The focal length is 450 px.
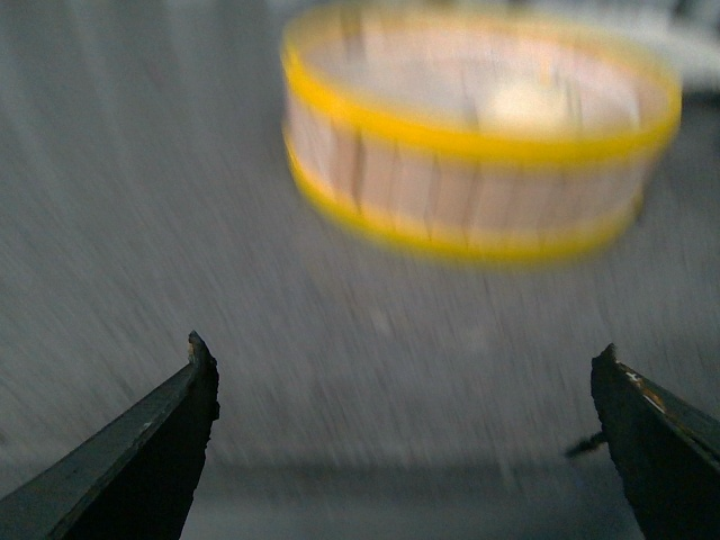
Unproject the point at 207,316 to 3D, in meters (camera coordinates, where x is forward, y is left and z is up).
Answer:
(0.205, 0.069, -0.018)

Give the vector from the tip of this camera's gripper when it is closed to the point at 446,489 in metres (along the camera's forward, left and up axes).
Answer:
(0.047, -0.020, -0.050)

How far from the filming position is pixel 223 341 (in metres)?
0.194

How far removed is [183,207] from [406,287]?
0.153 m

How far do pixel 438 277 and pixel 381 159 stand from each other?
2.55 inches

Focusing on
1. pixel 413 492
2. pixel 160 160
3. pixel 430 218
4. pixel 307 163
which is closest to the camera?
pixel 413 492

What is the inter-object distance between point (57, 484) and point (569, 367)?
184mm

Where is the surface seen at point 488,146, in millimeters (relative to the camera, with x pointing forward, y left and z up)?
(192, -55, 56)

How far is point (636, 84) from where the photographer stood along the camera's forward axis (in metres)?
0.286

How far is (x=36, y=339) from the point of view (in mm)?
189

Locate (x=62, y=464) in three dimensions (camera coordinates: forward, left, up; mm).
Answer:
(67, 45, -28)

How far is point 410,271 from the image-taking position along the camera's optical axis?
9.07 inches

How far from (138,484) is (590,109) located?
0.334 metres

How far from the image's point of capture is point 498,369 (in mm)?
188

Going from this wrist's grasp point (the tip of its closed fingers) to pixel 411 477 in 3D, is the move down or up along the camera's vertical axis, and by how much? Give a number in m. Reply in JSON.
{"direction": "down", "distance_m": 0.046}

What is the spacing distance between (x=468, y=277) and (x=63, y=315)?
192 mm

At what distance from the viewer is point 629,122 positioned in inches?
11.14

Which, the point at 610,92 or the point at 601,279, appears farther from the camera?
the point at 610,92

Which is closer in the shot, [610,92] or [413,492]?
[413,492]

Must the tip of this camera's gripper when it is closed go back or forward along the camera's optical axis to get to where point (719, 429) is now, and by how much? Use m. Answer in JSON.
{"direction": "back", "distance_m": 0.027}

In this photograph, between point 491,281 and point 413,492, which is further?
point 491,281

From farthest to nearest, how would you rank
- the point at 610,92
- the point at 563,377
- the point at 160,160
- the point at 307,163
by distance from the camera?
the point at 160,160 > the point at 610,92 > the point at 307,163 > the point at 563,377

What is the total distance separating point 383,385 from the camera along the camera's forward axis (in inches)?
7.04

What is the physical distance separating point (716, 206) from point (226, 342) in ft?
1.085

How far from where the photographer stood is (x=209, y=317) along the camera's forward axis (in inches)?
8.05

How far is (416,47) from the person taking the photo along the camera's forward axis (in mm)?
330

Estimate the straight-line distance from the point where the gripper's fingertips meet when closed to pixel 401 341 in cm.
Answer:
9.7
